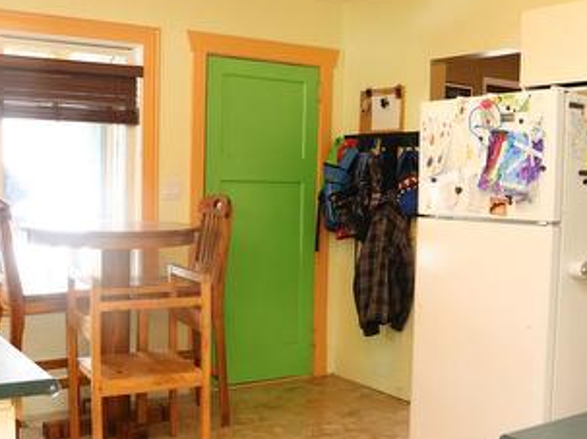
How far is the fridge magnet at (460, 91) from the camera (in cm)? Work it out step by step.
Edges: (444, 91), (473, 91)
Real size ≈ 17.8 cm
Apparent size = 473 - 444 = 29 px
Focal length ≈ 780 px
Distance = focal length · real size / apparent size = 780 · 17.8 / 29 = 478.8 cm
